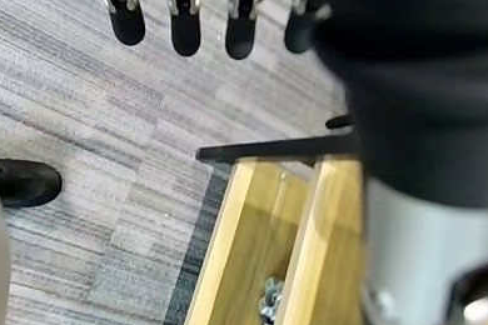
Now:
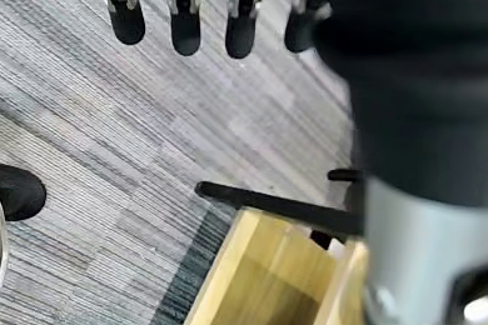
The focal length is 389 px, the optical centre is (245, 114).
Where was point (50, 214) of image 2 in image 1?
[69, 196]
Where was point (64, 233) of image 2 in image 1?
[84, 211]
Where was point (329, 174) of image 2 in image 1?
[327, 124]
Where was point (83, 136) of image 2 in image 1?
[84, 126]
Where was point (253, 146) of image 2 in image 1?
[244, 112]
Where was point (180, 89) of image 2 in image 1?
[164, 71]
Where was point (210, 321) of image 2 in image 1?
[224, 265]
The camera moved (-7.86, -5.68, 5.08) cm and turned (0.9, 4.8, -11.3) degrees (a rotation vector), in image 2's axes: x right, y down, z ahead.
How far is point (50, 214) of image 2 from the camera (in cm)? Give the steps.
Match in image 1: (69, 196)
Lens distortion: small
Corrected for the turn = (69, 196) rotated by (-0.9, -4.8, 11.3) degrees = (14, 165)
Parallax in y = 165 - 214 = -49 px
Pixels from centre = 165 - 114 = 51 px
Depth = (focal length × move down - pixels from centre × move ahead) / parallax = (389 × (-5.68) - 51 × 5.08) / (-49) = (-2209.52 - 259.08) / (-49) = -2468.6 / (-49) = 50.4 cm
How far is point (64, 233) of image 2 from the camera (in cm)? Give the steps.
Match in image 1: (84, 211)
Lens distortion: small
Corrected for the turn = (84, 211) rotated by (-0.9, -4.8, 11.3) degrees = (26, 183)
Parallax in y = 183 - 233 = -50 px
Pixels from centre = 183 - 114 = 69 px
Depth = (focal length × move down - pixels from centre × move ahead) / parallax = (389 × (-5.68) - 69 × 5.08) / (-50) = (-2209.52 - 350.52) / (-50) = -2560.04 / (-50) = 51.2 cm
